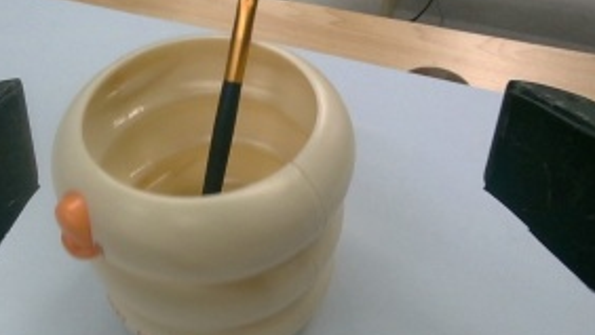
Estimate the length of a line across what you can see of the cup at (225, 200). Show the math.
Physical size ≈ 8.5 cm
Edges: (60, 200), (342, 200)
Apparent size = 342 - 60 = 282 px
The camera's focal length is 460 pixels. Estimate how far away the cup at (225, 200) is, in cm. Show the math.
Distance from the camera = focal length · physical size / apparent size = 460 · 8.5 / 282 = 13.9 cm
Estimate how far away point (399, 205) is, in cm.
23.6
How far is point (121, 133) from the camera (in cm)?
18.6
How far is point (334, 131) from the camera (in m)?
0.14
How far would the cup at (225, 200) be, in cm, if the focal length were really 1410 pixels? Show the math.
Distance from the camera = focal length · physical size / apparent size = 1410 · 8.5 / 282 = 42.5 cm
